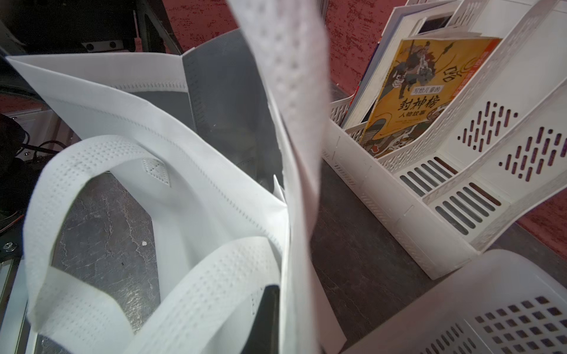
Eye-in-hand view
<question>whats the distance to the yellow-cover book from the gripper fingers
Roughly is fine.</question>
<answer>0.35 m from the fingertips.</answer>
